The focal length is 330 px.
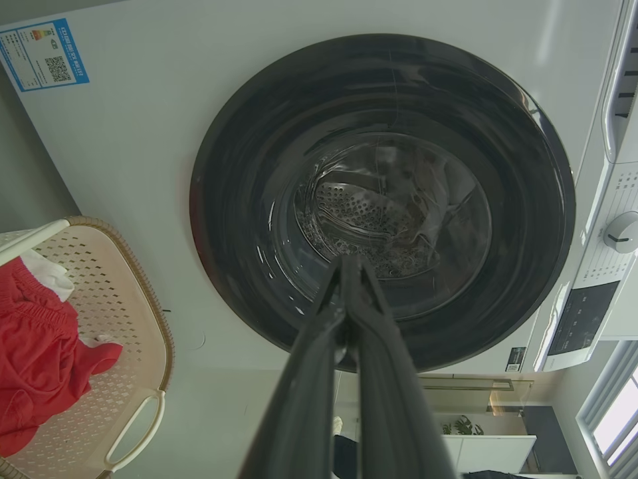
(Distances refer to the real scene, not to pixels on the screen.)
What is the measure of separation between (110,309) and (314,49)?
1.456 ft

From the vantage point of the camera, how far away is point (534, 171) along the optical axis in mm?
336

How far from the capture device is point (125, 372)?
19.69 inches

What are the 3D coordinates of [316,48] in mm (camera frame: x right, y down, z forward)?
(-2, -190, 328)

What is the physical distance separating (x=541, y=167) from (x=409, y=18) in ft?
0.675

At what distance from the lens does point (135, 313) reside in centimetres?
48.4

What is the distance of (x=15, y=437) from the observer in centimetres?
37.2

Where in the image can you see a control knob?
(627, 231)

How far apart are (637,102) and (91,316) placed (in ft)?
2.482

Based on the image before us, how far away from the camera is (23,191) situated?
46.1cm

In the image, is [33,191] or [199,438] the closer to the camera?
[33,191]

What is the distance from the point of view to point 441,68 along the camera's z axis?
1.027 feet

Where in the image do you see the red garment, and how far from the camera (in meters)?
(5, 352), 0.367 meters

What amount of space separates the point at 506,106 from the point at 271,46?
25.1 cm

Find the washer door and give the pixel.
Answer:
[385,199]

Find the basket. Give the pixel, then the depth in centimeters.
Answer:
[111, 279], 46.3 centimeters

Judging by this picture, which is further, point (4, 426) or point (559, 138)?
point (4, 426)

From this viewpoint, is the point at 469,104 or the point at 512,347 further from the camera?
the point at 512,347

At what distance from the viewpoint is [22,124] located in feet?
1.522

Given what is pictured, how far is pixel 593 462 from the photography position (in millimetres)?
2480

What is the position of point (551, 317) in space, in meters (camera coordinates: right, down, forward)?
(0.385, 0.129, 0.493)
